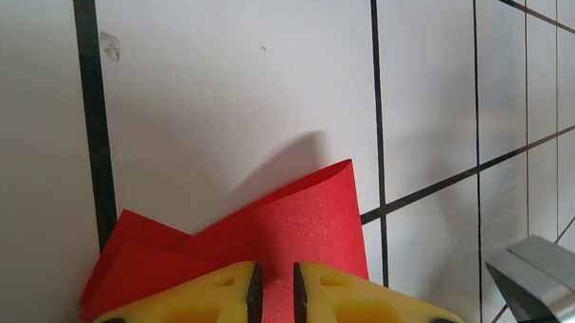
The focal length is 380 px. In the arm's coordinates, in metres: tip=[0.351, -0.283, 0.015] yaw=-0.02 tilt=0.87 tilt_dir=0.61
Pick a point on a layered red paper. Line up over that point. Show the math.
Layered red paper: at (308, 220)
Where the gripper would land: (260, 271)
Offset right in the image ≈ 0.016 m
Offset up in the image ≈ 0.011 m
Image right, in the arm's axes = (cos(yaw), sin(yaw)) = (cos(-0.02), sin(-0.02)) = (1.000, -0.020)
Image up, in the arm's axes = (-sin(yaw), cos(yaw)) = (0.020, 1.000)
Move = offset right · image right + offset up · image up = 0.016 · (1.000, -0.020) + 0.011 · (0.020, 1.000) = (0.016, 0.011) m
Target = tip + move = (0.351, -0.283) + (0.016, 0.011) = (0.367, -0.272) m
Distance to move = √(0.016² + 0.011²) = 0.019 m
Lined up to begin with (within 0.02 m)? 0.019 < 0.02, so yes
